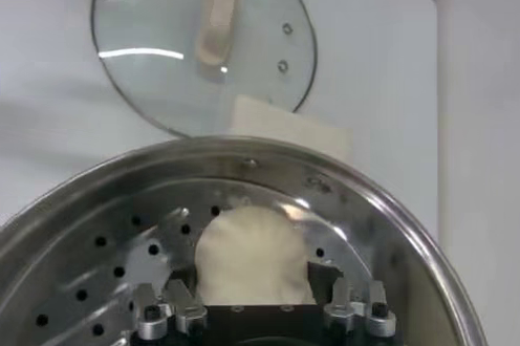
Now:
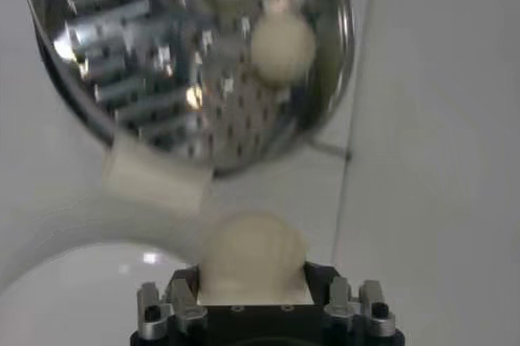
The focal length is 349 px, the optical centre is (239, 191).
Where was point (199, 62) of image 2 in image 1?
out of view
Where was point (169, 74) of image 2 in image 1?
out of view
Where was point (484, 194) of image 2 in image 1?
out of view
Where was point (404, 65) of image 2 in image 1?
out of view
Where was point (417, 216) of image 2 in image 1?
out of view
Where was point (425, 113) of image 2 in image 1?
out of view
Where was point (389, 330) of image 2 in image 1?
on the gripper
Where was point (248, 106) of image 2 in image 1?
out of view
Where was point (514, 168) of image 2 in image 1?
out of view
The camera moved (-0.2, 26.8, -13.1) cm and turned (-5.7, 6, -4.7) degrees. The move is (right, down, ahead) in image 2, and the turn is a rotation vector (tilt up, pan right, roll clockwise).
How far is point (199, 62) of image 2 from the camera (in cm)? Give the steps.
Match in image 1: out of view, so can't triangulate
Depth by eye: about 36.2 cm
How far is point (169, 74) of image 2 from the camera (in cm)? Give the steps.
Match in image 1: out of view, so can't triangulate
Depth by eye: about 34.8 cm
